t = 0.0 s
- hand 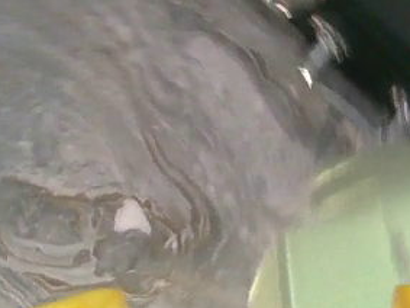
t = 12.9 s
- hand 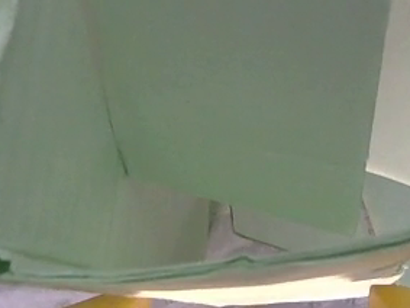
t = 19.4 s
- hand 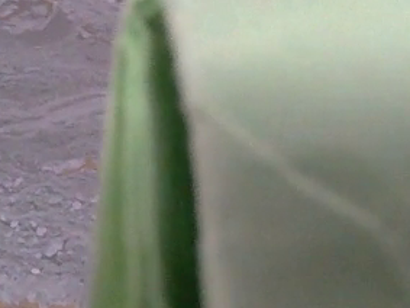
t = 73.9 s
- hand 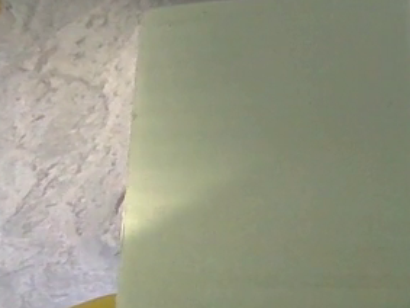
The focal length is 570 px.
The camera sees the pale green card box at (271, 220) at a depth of 7.4 cm.
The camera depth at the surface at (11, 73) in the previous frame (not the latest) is 22.0 cm.
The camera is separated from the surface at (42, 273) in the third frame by 20.2 cm.
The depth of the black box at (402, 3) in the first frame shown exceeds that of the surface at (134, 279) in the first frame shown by 11.5 cm.
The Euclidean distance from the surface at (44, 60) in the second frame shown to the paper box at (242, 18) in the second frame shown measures 2.5 cm.
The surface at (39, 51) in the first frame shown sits 29.2 cm from the camera.
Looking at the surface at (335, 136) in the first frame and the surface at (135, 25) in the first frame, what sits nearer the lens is the surface at (135, 25) in the first frame.
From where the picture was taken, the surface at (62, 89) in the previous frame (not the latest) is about 22.0 cm away.
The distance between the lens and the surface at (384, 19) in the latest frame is 7.4 cm.
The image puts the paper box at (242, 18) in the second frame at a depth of 6.9 cm.
